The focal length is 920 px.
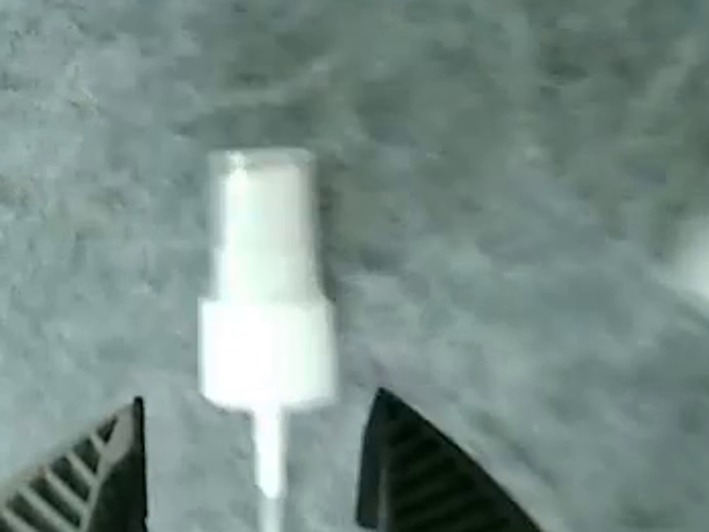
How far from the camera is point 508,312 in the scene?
0.169 m

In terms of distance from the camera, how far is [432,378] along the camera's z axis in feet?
0.563

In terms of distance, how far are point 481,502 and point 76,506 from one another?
0.160ft

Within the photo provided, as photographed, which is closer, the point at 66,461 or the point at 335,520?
the point at 66,461

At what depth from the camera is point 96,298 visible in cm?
17.0

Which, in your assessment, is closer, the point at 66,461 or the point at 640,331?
the point at 66,461

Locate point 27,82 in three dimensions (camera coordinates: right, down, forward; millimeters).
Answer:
(-58, -33, 162)

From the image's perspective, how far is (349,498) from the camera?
0.577 ft

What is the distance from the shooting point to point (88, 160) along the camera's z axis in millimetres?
165

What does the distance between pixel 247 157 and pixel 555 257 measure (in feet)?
0.186

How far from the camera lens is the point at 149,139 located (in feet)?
0.539

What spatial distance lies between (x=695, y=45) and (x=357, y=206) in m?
0.060

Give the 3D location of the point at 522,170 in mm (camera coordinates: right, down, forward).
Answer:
(29, -16, 165)

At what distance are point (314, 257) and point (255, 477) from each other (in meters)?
0.045

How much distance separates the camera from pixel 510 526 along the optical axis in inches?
4.19

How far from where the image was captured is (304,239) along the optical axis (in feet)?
0.534

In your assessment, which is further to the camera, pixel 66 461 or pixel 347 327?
pixel 347 327

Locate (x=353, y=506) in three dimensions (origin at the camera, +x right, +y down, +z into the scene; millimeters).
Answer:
(0, 46, 176)

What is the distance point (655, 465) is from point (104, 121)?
0.118 m

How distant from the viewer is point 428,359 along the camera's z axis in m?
0.171
